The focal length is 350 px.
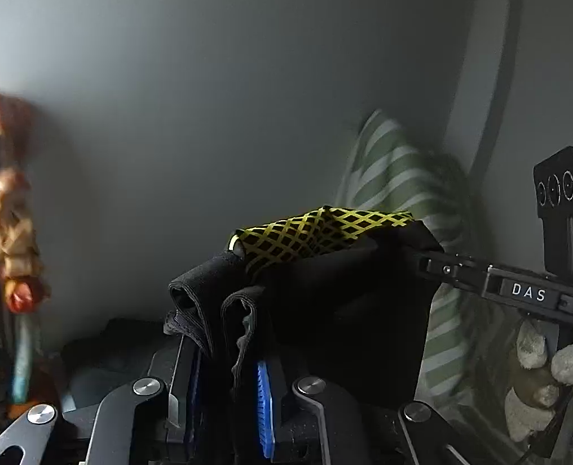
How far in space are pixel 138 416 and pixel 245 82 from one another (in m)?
0.398

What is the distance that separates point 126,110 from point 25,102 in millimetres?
103

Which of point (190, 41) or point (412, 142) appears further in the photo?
point (412, 142)

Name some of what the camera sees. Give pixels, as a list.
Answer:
- black pants (326, 307)

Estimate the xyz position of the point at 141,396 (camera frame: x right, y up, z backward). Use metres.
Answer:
(-0.034, -0.040, -0.072)

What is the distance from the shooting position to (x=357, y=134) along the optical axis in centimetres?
62.4

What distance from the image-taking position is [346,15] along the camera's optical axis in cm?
46.7

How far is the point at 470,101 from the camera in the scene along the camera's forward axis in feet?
2.953

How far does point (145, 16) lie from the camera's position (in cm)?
26.3

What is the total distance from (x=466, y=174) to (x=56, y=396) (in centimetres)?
109.0

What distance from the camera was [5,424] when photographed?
0.745 feet

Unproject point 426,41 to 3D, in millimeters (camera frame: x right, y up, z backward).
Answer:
(345, 438, -678)

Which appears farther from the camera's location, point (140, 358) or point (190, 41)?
point (140, 358)

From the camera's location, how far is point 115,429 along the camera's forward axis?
0.060m

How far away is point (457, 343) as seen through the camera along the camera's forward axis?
0.609 meters

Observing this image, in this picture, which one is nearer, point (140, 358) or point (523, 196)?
point (140, 358)

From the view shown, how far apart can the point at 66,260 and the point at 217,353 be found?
0.303m

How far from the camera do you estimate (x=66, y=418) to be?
0.215 feet
